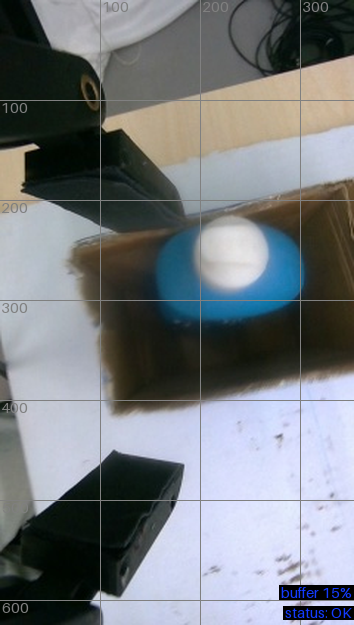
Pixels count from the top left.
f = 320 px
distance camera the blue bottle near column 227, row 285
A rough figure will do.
14 cm
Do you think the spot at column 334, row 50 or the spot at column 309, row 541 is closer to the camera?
the spot at column 309, row 541
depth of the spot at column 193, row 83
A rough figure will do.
107 cm
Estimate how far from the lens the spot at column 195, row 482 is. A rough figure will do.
32 cm
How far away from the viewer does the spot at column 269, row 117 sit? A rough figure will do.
36 cm
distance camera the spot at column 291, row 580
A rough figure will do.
31 cm
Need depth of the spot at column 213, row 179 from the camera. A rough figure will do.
34 cm
